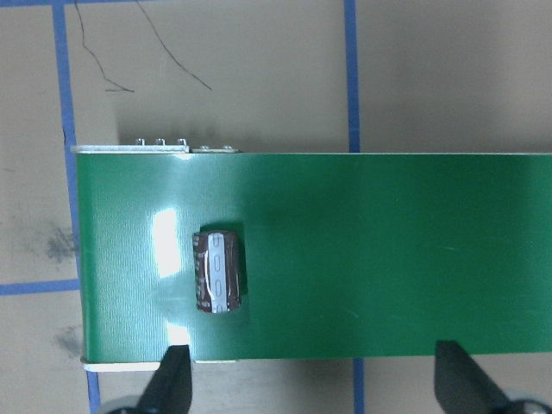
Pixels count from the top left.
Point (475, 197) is 6.4 cm above the work surface.
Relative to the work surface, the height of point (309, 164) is 6.5 cm.
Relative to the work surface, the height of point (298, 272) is 6.5 cm.
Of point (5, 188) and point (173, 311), point (5, 188) is lower.
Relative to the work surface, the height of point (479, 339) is 6.6 cm.
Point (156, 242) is 6.6 cm above the work surface.
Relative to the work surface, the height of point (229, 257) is 7.5 cm.
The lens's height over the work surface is 35.2 cm.
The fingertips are 19.8 cm off the work surface.
